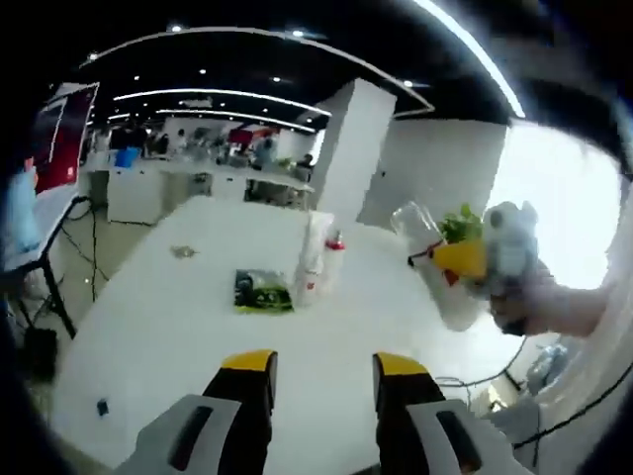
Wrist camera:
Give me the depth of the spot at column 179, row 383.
~18.6 cm
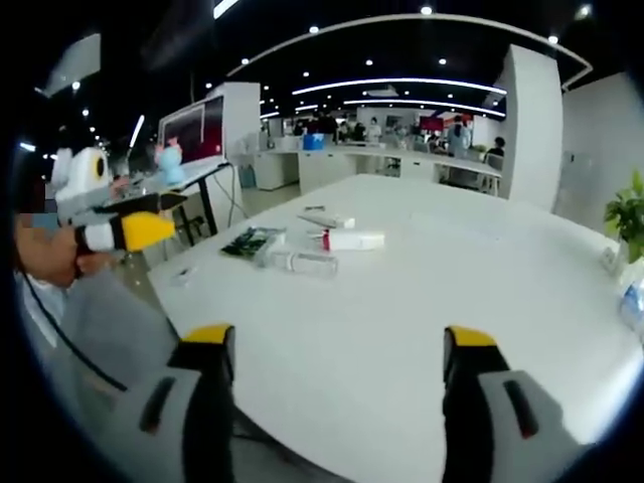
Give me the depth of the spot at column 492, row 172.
~186.9 cm
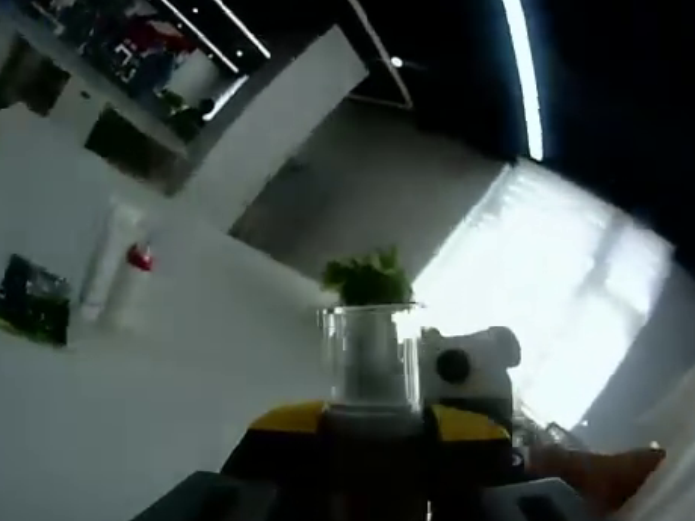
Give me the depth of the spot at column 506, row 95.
~217.0 cm
